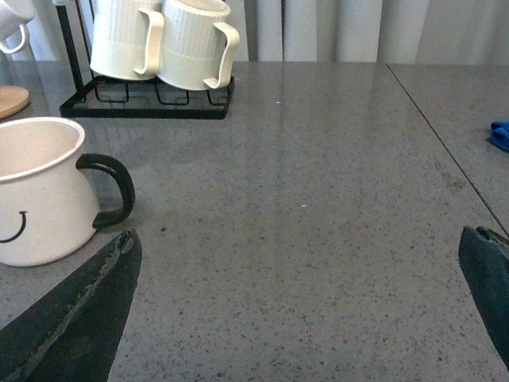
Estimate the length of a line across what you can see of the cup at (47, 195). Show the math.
True size ≈ 11.4 cm
Opposite edges: (4, 123), (79, 248)
Size in the image = √((79 − 4)² + (248 − 123)²) = 146 px
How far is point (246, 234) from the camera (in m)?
0.317
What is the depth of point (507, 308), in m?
0.083
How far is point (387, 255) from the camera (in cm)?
29.7
